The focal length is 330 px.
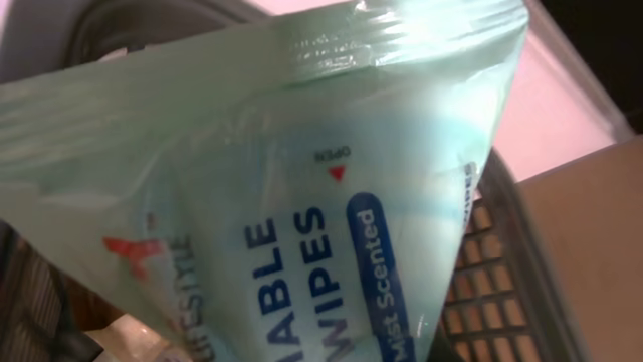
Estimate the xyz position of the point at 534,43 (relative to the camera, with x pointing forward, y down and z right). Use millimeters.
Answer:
(371, -158, 242)

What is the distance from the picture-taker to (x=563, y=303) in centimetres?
31.8

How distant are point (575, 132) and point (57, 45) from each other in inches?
27.32

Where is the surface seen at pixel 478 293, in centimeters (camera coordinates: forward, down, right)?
(37.2, 12.8, 17.7)

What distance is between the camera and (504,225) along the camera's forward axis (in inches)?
14.28

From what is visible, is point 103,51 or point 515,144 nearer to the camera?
point 103,51

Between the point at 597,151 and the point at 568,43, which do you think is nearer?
the point at 568,43

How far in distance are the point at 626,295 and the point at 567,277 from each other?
0.283 ft

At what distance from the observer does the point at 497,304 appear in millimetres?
354

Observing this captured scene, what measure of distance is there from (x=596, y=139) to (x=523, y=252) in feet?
1.350

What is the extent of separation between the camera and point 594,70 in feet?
1.583

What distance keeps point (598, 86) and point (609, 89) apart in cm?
5.2

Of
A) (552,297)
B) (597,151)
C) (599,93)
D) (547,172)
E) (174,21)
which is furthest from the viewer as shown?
(547,172)

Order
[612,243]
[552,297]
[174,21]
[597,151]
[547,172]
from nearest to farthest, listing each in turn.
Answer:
[174,21] → [552,297] → [612,243] → [597,151] → [547,172]

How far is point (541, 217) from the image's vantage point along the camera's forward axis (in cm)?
68.9

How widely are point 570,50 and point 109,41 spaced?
51.3 cm

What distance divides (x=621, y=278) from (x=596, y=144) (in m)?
0.245

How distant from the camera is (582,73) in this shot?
45.6 centimetres

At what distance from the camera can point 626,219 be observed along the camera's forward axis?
584 mm

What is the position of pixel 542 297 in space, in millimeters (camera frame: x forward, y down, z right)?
(323, 116, 218)

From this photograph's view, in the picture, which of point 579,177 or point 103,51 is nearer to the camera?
point 103,51

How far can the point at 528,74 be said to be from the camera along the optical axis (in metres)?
0.412

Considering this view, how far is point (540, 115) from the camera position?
0.499 meters
